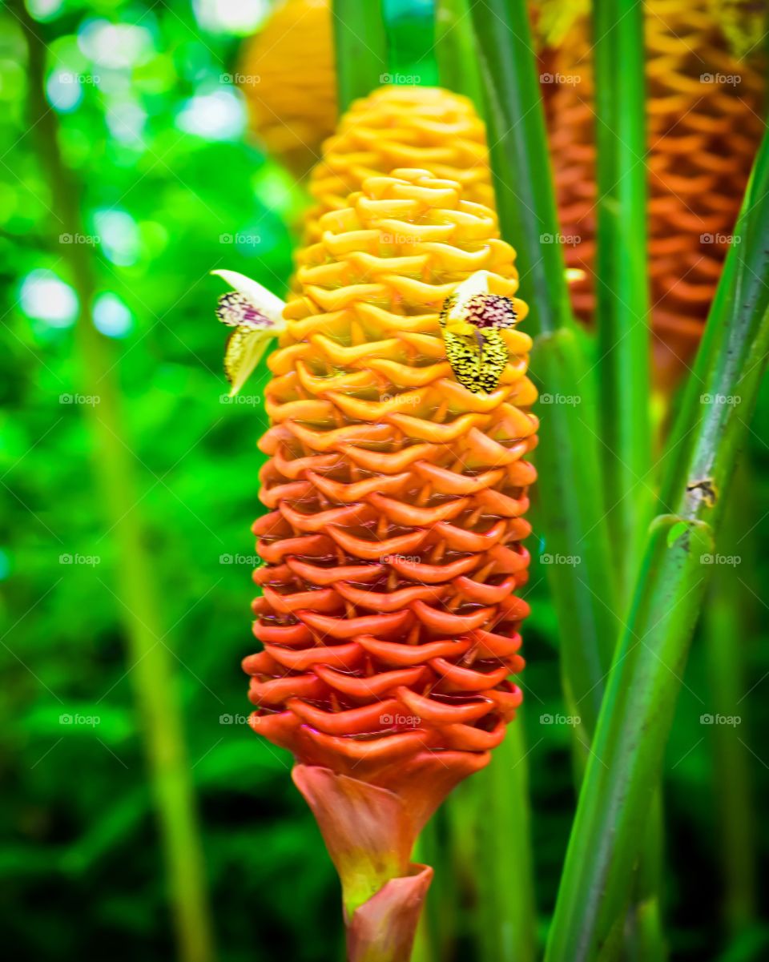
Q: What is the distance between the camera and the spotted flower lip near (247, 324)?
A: 49.3 centimetres.
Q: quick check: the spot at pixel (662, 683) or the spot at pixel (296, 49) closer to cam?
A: The spot at pixel (662, 683).
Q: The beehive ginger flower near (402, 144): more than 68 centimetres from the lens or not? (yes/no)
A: No.
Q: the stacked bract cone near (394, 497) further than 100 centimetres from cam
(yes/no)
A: No.
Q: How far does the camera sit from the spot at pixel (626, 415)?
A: 57.6 centimetres.
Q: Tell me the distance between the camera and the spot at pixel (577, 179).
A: 61.7 centimetres.
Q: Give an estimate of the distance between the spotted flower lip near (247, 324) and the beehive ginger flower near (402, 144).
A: 7.6 centimetres.
